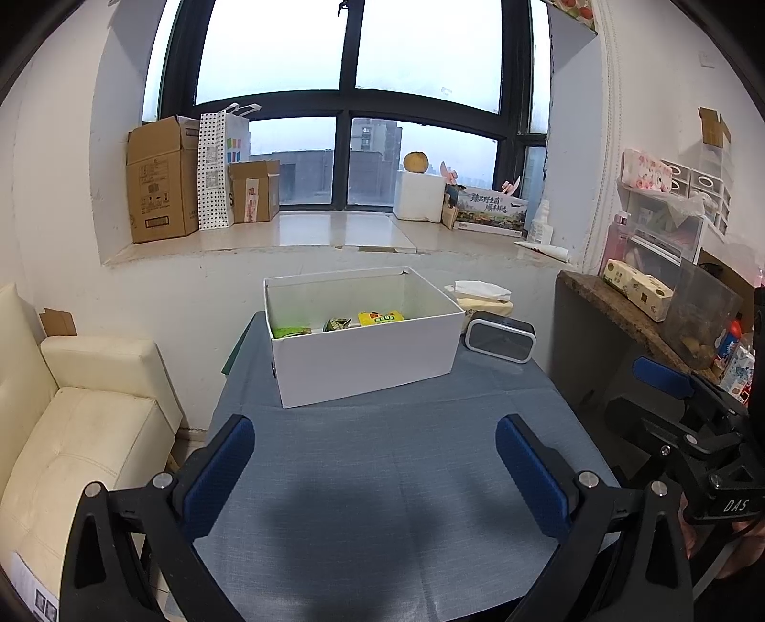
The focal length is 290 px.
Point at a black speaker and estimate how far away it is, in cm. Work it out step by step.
Position in the image: (500, 338)
Edges: (494, 357), (506, 316)
Apparent size = sqrt((506 - 494)^2 + (357 - 316)^2) = 43 px
Real size: about 8.1 cm
Distance from the camera = focal length * real size / apparent size = 290 * 8.1 / 43 = 54.6 cm
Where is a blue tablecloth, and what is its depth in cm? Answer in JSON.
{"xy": [383, 479], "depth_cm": 31.5}
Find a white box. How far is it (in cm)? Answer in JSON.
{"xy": [364, 354], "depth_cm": 39.5}
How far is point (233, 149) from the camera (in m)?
0.771
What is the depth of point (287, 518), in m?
0.257
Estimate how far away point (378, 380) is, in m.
0.434
